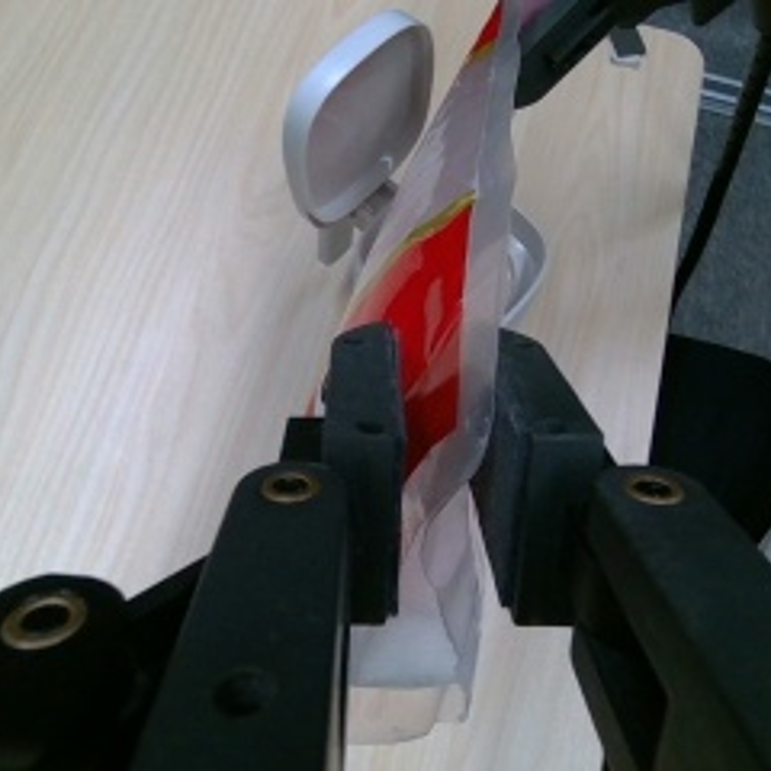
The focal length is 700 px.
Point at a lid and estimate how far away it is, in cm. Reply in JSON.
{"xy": [358, 101], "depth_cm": 25.6}
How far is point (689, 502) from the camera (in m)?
0.07
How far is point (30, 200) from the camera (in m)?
0.42
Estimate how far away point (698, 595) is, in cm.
6.0
